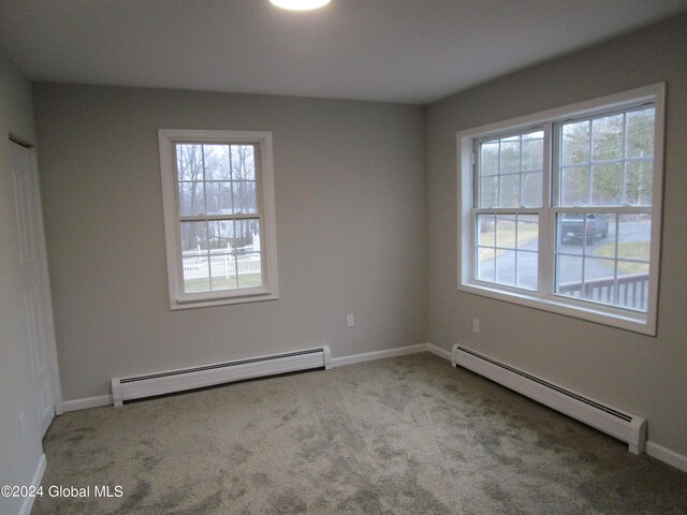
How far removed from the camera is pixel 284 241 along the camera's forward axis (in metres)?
4.08

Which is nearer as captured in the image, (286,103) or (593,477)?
(593,477)

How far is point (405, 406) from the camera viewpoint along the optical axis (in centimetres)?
344

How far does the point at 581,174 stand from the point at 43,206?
3851 millimetres

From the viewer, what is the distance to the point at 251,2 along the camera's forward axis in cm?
214

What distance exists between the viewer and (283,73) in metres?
3.30

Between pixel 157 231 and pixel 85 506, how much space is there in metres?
2.00

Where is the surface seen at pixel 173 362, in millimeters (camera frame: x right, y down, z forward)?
(-1422, 875, 3811)

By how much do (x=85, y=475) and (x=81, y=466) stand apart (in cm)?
14

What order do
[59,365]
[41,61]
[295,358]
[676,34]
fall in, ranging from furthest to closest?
[295,358]
[59,365]
[41,61]
[676,34]

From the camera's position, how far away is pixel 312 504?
2.31 metres

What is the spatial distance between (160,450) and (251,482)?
753 millimetres

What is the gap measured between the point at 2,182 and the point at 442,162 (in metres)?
3.39

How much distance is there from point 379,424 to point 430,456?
513 millimetres

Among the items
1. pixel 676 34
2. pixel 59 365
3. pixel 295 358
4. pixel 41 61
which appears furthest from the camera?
pixel 295 358

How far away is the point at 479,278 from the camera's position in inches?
163

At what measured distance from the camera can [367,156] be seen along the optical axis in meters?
4.32

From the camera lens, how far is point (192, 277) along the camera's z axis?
12.8 feet

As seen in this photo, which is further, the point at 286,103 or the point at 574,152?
the point at 286,103

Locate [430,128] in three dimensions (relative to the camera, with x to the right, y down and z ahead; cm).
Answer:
(86, -127, 446)

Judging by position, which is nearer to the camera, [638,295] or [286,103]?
[638,295]

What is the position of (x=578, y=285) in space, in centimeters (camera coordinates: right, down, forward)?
(165, 20, 322)

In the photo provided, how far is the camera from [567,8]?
7.48 ft
